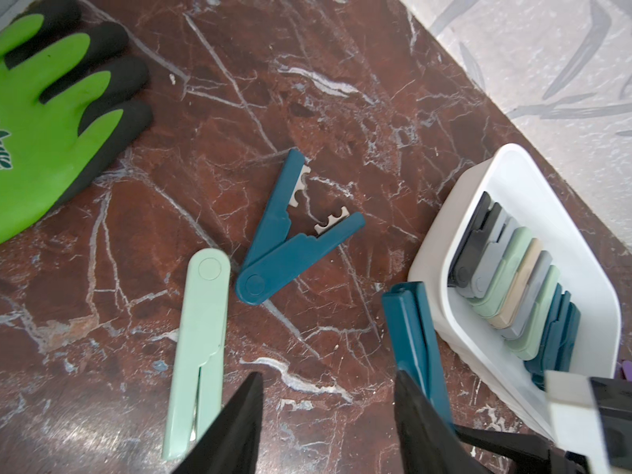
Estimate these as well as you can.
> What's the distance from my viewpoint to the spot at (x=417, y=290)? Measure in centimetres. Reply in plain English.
Around 20.9cm.
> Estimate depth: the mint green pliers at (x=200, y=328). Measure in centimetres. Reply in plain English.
About 20.6cm from the camera.
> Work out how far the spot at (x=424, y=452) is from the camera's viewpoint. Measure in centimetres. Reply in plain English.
Looks like 6.5cm.
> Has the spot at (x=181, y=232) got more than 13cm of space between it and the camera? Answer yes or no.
Yes.
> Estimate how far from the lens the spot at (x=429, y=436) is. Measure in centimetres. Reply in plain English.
About 6.4cm.
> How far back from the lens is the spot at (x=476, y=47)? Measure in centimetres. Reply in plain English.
Maybe 40.7cm.
